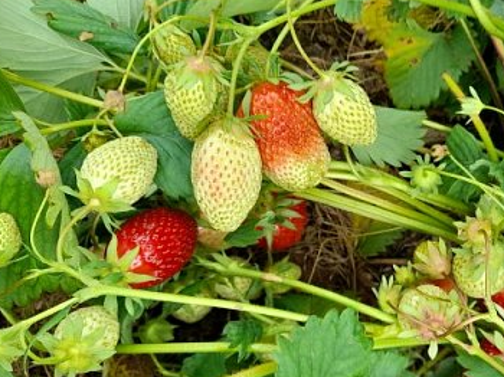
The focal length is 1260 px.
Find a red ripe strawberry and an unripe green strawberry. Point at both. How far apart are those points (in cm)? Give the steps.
Red ripe strawberry: at (287, 137), depth ≈ 47.8 cm
Unripe green strawberry: at (226, 174), depth ≈ 45.5 cm
Difference across the image ≈ 2.6 cm
Depth difference = 47.8 - 45.5 = 2.3 cm
Straight-line distance = sqrt(difference across the image^2 + depth difference^2) = sqrt(2.6^2 + 2.3^2) = 3.5 cm
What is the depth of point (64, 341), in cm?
45.0
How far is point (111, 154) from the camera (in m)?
0.46
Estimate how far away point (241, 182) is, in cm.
46.1
